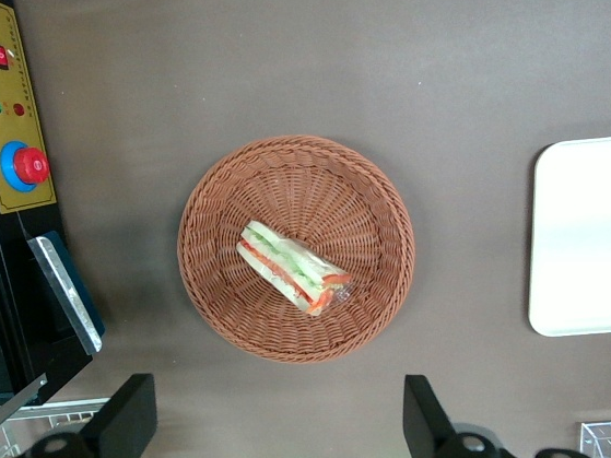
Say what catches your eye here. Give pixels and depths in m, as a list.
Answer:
- red button (32, 166): 0.518 m
- round reddish-brown wicker basket (216, 201): 0.540 m
- cream-beige tray (602, 234): 0.542 m
- sandwich (290, 266): 0.483 m

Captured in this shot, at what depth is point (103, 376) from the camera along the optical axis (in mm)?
646

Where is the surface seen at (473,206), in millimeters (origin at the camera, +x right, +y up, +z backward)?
(219, 30, -548)

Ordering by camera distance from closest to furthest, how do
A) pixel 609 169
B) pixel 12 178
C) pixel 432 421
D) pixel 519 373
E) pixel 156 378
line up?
pixel 432 421, pixel 12 178, pixel 609 169, pixel 519 373, pixel 156 378

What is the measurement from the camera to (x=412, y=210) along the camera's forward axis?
0.555 m

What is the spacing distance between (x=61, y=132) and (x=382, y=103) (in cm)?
41.5

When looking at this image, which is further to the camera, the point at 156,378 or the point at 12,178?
the point at 156,378

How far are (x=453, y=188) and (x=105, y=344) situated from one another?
547mm

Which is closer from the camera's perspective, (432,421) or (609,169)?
(432,421)

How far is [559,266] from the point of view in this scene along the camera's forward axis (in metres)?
0.555

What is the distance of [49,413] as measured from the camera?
661 millimetres

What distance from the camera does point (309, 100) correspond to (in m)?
0.532

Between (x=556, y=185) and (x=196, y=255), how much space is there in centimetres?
46.8

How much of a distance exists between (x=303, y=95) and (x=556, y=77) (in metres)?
0.306

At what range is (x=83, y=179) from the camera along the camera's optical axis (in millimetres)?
575

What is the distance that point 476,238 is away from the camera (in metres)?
0.558

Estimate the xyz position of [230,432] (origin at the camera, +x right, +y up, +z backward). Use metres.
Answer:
(-0.119, -0.321, -0.658)

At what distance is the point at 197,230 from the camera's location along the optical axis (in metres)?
0.536
